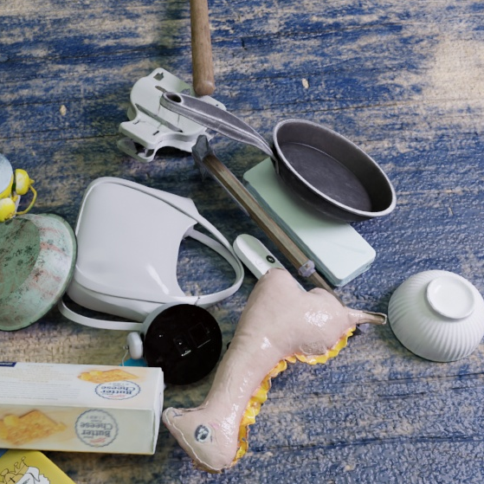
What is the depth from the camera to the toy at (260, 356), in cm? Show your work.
Opposite edges: (175, 439), (333, 294)
Physical span across the view ≈ 23.8 cm
Apparent span = √((333 − 175)² + (439 − 294)²) = 214 px
Focal length ≈ 790 px
Distance from the camera = focal length × physical span ÷ apparent span = 790 × 23.8 ÷ 214 = 87.9 cm
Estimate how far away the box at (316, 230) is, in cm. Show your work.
Opposite edges: (260, 161), (360, 274)
Physical span across the view ≈ 19.7 cm
Apparent span = √((360 − 260)² + (274 − 161)²) = 151 px
Distance from the camera = focal length × physical span ÷ apparent span = 790 × 19.7 ÷ 151 = 103.1 cm
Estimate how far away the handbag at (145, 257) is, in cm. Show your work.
Opposite edges: (73, 273), (245, 273)
Physical span across the view ≈ 21.5 cm
Apparent span = 245 − 73 = 172 px
Distance from the camera = focal length × physical span ÷ apparent span = 790 × 21.5 ÷ 172 = 98.8 cm
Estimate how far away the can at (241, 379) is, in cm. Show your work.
Opposite edges: (268, 342), (226, 404)
Physical span across the view ≈ 8.7 cm
Apparent span = √((268 − 226)² + (404 − 342)²) = 75 px
Distance from the camera = focal length × physical span ÷ apparent span = 790 × 8.7 ÷ 75 = 91.6 cm
